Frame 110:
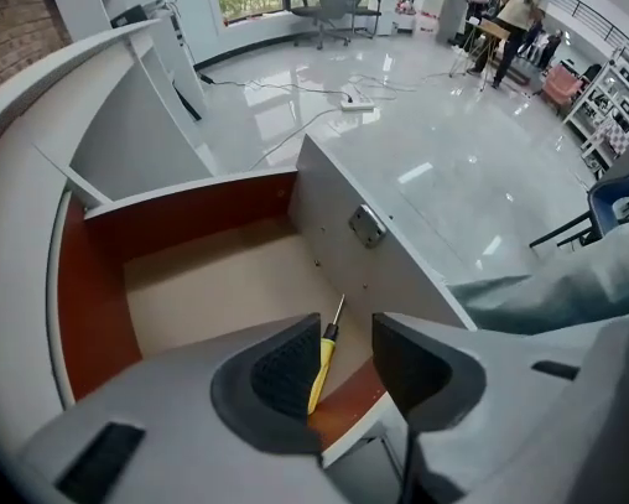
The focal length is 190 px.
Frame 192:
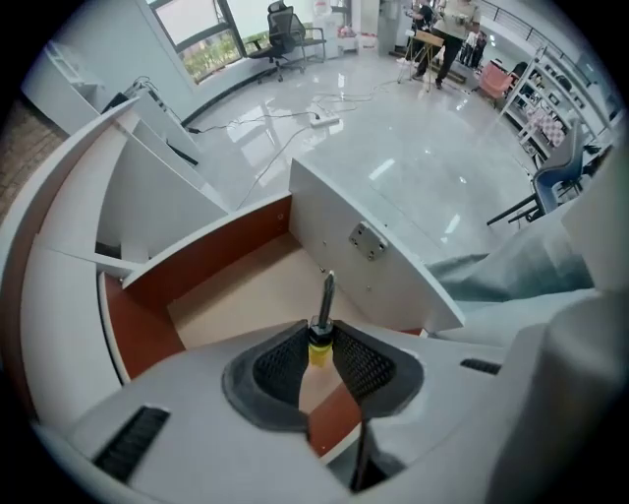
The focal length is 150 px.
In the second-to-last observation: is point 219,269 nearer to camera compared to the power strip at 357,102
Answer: Yes.
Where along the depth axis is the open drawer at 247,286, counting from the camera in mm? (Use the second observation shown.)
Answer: About 243 millimeters.
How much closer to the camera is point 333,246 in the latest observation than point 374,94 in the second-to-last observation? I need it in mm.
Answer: 830 millimeters.
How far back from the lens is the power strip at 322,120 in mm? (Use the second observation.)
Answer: About 923 millimeters.
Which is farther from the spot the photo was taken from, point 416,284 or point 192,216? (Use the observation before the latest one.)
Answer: Point 192,216.
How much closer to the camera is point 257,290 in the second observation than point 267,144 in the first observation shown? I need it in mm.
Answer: 692 millimeters.
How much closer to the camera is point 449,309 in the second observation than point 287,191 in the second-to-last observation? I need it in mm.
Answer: 174 millimeters.
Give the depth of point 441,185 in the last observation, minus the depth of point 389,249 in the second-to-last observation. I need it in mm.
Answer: 563 millimeters.
